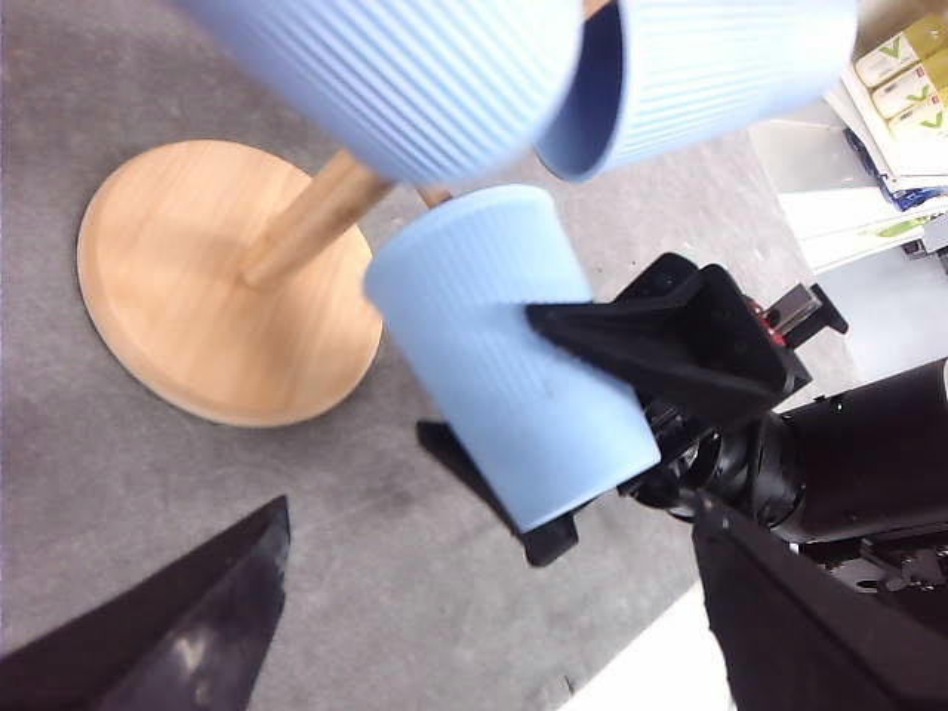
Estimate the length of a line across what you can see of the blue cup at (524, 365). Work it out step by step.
Actual size ≈ 10.8 cm
Opposite edges: (437, 207), (595, 495)
Apparent size = √((595 - 437)² + (495 - 207)²) = 328 px
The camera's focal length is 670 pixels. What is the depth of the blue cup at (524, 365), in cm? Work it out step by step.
Distance from the camera = focal length × actual size / apparent size = 670 × 10.8 / 328 = 22.1 cm
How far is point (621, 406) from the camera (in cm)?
23.0
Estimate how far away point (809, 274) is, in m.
0.851
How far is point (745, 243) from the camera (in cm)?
76.2
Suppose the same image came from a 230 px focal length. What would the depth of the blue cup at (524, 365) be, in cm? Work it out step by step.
Distance from the camera = focal length × actual size / apparent size = 230 × 10.8 / 328 = 7.6 cm
